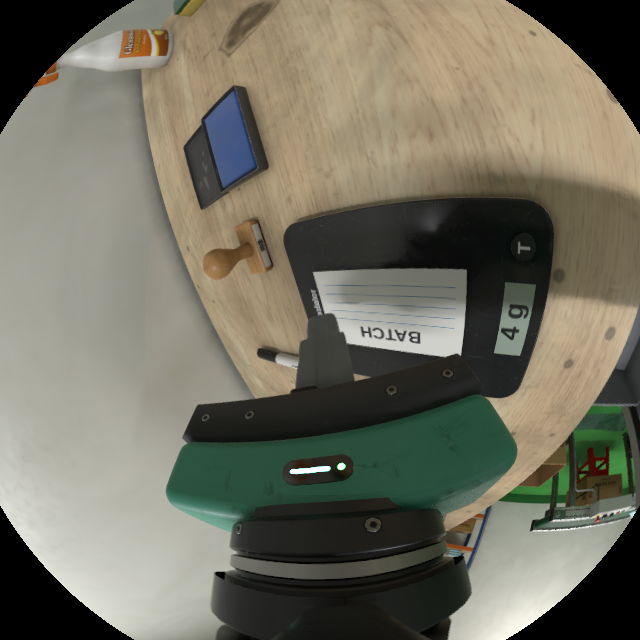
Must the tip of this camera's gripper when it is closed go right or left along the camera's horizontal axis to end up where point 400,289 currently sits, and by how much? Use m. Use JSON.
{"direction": "right", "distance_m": 0.057}

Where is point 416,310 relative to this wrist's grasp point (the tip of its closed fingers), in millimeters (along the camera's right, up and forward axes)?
(71, 12, -5)

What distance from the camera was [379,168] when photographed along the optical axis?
133 millimetres

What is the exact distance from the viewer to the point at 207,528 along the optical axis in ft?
1.368

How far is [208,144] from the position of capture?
179 millimetres

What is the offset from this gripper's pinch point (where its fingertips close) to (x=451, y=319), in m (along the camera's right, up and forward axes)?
(0.095, 0.005, -0.019)

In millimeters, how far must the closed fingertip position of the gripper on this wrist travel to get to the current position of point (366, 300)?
44

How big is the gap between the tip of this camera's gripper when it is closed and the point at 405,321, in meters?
0.066

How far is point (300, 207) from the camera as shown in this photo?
0.189 m

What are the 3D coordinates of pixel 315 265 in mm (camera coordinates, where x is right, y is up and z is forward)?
(-4, 48, 194)

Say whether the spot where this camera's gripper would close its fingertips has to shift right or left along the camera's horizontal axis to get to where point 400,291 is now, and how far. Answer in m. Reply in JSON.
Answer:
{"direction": "right", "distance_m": 0.058}

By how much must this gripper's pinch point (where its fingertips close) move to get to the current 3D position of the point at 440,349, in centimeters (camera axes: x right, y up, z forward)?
(9.6, -2.0, -0.1)

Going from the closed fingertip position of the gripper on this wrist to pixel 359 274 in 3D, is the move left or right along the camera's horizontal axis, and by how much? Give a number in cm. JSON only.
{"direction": "right", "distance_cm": 2.8}

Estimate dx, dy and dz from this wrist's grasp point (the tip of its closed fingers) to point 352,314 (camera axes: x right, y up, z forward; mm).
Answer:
(26, 10, 33)

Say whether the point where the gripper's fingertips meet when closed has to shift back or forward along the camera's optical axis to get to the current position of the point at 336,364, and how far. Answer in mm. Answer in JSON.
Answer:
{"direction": "back", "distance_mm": 59}

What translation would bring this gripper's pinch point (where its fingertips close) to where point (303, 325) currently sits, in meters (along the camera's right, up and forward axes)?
(-0.024, -0.002, 0.113)

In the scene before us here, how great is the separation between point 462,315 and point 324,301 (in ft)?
0.399

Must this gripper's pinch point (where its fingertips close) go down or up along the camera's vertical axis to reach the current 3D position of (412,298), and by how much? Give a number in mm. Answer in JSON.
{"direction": "up", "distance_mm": 21}

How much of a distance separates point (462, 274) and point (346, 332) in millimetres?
120

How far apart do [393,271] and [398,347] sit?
7.0cm
